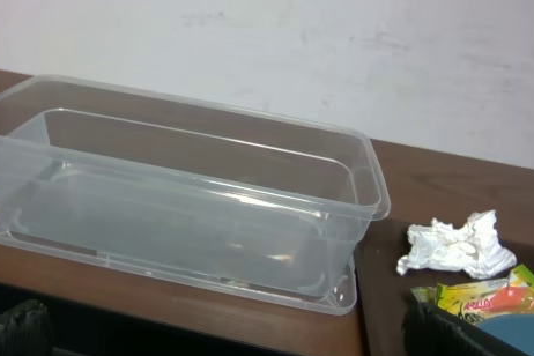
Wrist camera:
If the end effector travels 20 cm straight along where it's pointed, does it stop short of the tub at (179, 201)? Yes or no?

no

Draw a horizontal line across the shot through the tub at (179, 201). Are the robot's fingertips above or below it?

below

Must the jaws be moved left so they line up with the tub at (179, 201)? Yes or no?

yes

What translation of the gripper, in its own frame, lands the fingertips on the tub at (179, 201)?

left: 3.4 cm, down: 5.1 cm, forward: 16.2 cm

